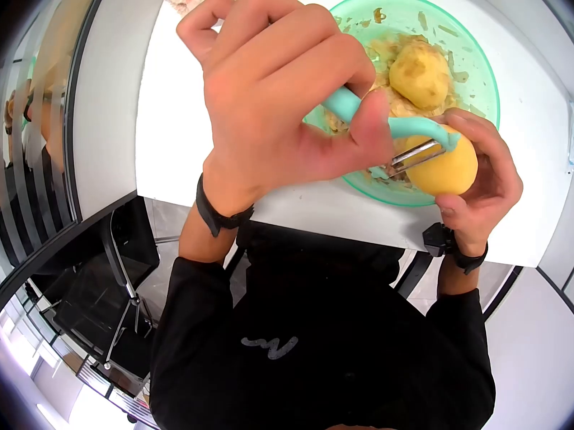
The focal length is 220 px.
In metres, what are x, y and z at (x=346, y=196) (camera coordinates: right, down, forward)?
(0.078, -0.024, 0.282)

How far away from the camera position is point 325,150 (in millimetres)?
111

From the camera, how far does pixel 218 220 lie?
19.6 cm

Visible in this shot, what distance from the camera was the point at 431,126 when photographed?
3.53 inches

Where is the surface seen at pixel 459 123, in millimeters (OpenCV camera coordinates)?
(111, -60, 101)

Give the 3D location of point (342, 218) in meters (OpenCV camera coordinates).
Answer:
(0.077, 0.006, 0.300)

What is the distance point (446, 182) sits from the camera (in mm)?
111

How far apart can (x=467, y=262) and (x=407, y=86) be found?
213mm

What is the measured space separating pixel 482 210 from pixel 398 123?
11.3cm

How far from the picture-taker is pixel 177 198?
1.034 ft

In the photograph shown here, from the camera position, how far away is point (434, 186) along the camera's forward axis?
0.118m

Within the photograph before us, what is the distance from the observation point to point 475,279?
0.823 feet

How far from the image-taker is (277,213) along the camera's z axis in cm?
31.0

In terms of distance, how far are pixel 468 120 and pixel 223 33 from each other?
153 millimetres

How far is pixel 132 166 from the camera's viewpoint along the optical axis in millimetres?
290
